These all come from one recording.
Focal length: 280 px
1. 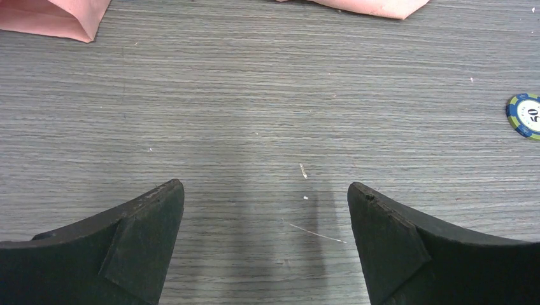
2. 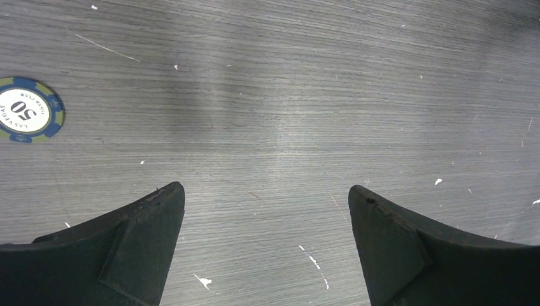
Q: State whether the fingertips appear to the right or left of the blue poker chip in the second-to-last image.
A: Left.
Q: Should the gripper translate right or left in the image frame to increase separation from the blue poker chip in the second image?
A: Right.
